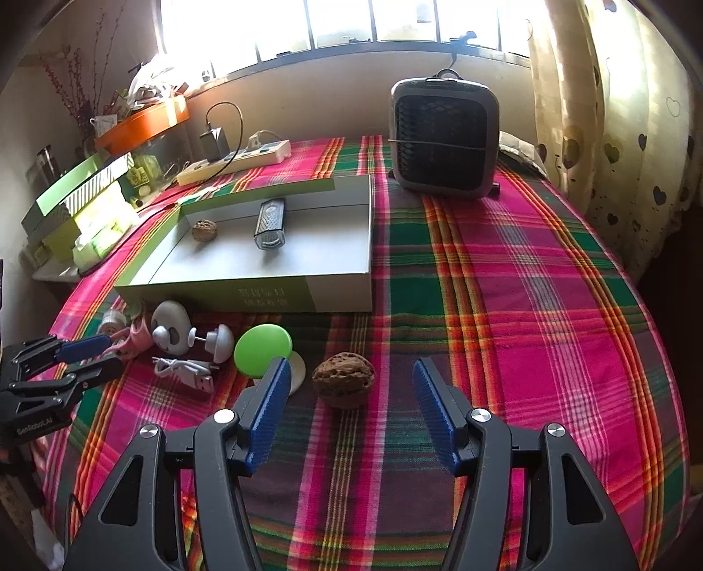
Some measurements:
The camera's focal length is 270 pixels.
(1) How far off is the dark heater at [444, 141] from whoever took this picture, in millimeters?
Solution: It's about 224 millimeters away.
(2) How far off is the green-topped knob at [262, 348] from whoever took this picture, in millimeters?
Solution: It's about 135 millimeters away.
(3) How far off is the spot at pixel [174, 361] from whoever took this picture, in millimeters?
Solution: It's about 154 millimeters away.
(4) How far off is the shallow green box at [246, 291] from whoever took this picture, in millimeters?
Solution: It's about 174 millimeters away.
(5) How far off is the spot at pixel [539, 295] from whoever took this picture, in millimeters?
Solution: It's about 170 millimeters away.
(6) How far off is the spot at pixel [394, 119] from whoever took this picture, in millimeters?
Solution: It's about 235 millimeters away.
